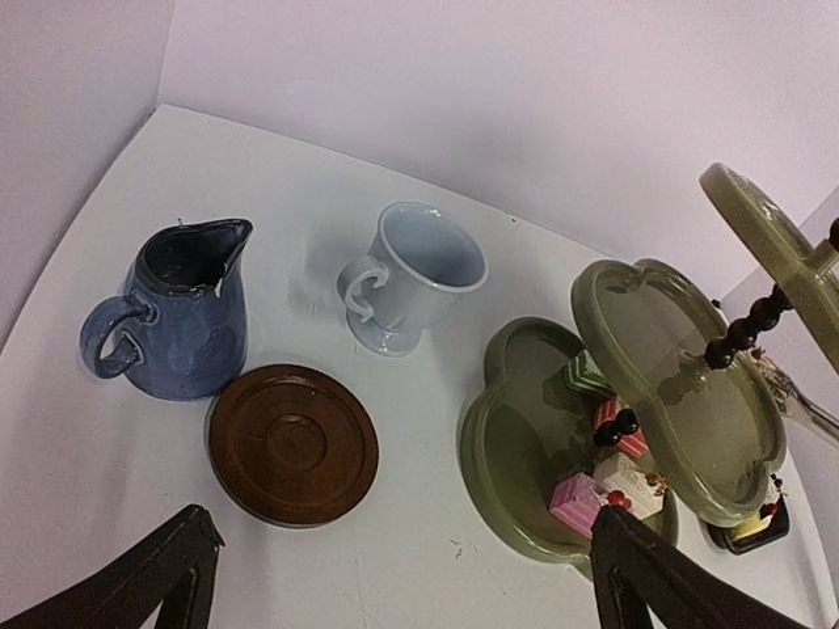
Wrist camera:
### If the gripper moved right, as seen from its wrist camera, would that carry it toward the blue mug?
No.

### To hold on to the blue mug for as long as possible while panning, which way should the camera go, left or right?
Left.

